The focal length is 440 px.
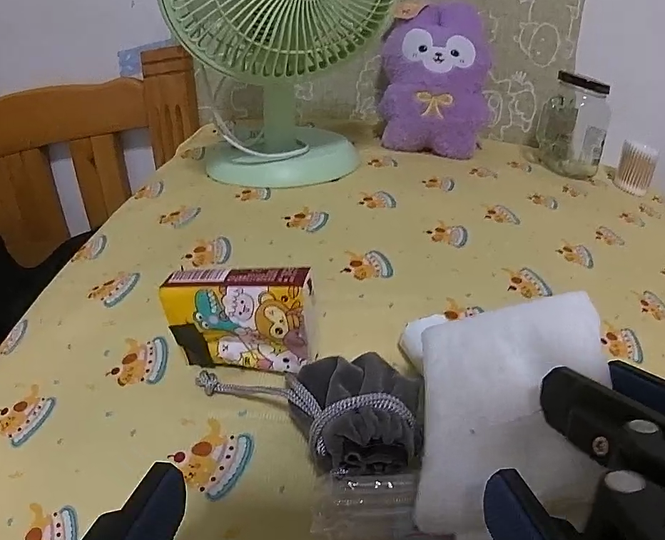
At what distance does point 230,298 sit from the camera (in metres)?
0.196

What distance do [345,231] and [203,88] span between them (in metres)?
0.413

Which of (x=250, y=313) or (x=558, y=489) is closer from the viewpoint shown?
(x=558, y=489)

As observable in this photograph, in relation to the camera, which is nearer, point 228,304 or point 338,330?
point 228,304

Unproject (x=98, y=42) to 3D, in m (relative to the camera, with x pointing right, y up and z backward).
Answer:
(-0.357, 0.375, -0.552)

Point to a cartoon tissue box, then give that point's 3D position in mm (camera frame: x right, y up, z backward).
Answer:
(242, 316), at (-41, -21, -198)

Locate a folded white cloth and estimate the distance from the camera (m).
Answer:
[506,394], 0.132 m

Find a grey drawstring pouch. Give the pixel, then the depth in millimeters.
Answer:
(356, 416), 157 millimeters

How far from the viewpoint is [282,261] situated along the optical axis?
1.018 ft

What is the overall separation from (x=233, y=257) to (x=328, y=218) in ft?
0.304

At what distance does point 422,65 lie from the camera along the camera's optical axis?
19.28 inches

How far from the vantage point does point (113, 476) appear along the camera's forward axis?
0.533ft

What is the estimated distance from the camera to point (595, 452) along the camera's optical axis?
8.7cm

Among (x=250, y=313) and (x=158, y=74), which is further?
(x=158, y=74)

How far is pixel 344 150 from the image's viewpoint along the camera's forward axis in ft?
1.581

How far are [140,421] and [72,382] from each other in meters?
0.057

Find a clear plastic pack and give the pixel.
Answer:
(363, 516)

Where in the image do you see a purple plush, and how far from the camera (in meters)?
(434, 80), 0.487 meters

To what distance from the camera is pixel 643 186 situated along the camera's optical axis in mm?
501

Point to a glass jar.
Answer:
(574, 123)

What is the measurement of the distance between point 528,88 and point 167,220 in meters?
0.526

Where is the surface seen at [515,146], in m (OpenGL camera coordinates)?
(0.270, 0.194, -0.604)

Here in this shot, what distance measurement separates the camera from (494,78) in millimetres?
568
